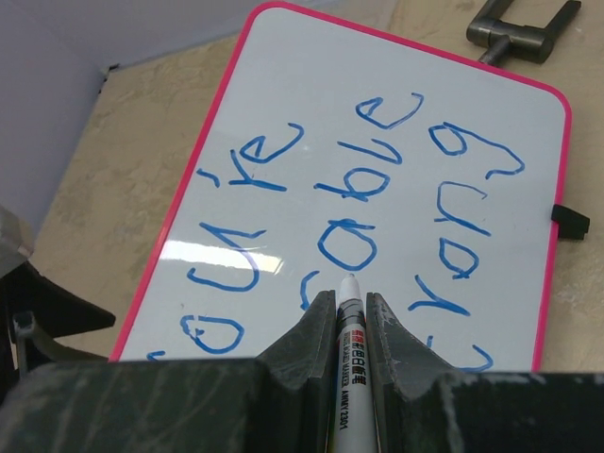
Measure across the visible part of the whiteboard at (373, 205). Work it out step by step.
Physical size ~ 28.0 cm
Endpoints: (182, 179), (555, 230)
Size in the image = sqrt((555 - 182)**2 + (230 - 179)**2) = 376 px
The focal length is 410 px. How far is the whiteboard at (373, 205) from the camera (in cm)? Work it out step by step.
Distance = focal length * physical size / size in the image = 410 * 28.0 / 376 = 30.5 cm
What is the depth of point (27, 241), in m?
0.263
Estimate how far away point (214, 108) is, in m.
0.304
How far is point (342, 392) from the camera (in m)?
0.094
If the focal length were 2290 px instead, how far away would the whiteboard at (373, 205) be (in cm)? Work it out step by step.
Distance = focal length * physical size / size in the image = 2290 * 28.0 / 376 = 170.5 cm
